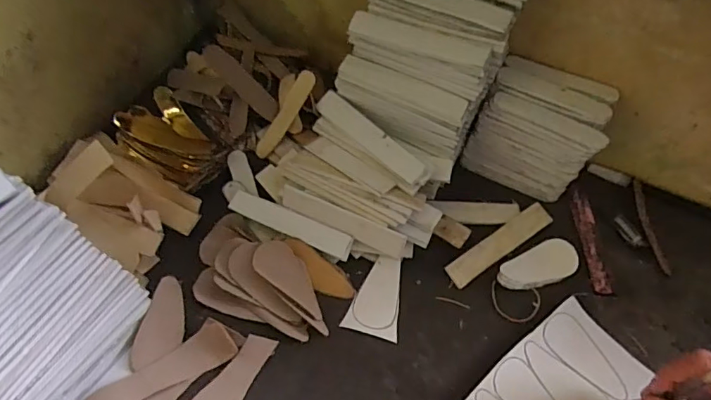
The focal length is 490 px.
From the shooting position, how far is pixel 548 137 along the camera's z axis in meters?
0.399

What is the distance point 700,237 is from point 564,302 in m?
0.150

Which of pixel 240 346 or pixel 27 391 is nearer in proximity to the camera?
pixel 27 391

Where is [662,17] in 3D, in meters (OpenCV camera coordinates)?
(0.210, -0.125, 0.347)

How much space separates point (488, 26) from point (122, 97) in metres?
0.344

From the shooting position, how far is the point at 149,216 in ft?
1.254

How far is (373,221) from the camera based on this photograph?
14.95 inches

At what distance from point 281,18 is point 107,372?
35.4 cm

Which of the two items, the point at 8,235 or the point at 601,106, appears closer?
the point at 8,235

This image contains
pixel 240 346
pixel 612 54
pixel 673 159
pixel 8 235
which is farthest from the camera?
pixel 673 159

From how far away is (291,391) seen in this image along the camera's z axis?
1.121 ft

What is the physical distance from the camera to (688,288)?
0.409 m

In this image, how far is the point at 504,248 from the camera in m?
0.411

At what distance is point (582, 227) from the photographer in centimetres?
43.1

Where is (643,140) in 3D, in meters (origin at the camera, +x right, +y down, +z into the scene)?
(0.241, -0.050, 0.421)

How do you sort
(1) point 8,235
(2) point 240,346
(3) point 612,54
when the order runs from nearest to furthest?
(1) point 8,235 < (2) point 240,346 < (3) point 612,54

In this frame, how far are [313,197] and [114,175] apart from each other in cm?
16.4

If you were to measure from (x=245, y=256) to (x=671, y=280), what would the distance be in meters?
0.345

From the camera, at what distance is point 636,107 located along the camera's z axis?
0.404 meters

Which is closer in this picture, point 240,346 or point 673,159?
point 240,346

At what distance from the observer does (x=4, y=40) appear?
35.0 centimetres

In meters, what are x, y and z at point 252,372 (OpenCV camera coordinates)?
(-0.073, 0.122, 0.343)

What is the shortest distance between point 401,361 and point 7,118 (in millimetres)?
355
